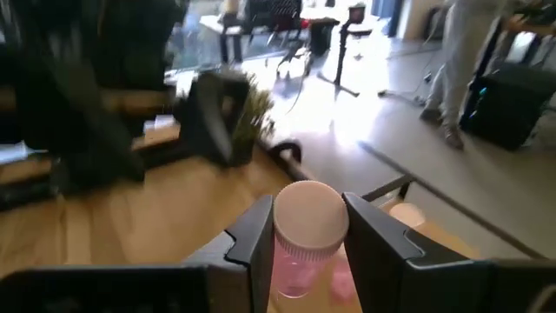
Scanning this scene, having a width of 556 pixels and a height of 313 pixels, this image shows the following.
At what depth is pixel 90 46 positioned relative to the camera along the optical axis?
0.157 meters

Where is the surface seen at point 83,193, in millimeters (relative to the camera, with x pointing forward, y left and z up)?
(549, 393, -72)

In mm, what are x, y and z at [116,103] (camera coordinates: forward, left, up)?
(176, 105, 33)

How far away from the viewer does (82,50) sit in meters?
0.156

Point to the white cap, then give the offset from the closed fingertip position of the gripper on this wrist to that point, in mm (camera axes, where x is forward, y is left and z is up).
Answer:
(311, 216), offset (-16, 1, -1)

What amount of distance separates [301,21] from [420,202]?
5.589 feet

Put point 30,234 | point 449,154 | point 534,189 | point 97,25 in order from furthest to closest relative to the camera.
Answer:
point 449,154 → point 534,189 → point 30,234 → point 97,25

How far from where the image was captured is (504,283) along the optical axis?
0.037 m

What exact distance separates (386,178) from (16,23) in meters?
2.054

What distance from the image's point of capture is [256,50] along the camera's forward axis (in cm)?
366.1

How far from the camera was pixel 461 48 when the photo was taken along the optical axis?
207.5 centimetres

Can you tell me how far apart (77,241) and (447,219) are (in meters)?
1.833

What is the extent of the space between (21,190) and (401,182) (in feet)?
2.171

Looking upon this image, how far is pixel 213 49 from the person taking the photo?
3.311m

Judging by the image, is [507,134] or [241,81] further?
[507,134]

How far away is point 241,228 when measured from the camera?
0.075m

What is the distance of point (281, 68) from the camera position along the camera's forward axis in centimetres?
374.7

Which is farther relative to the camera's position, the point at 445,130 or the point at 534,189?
the point at 445,130
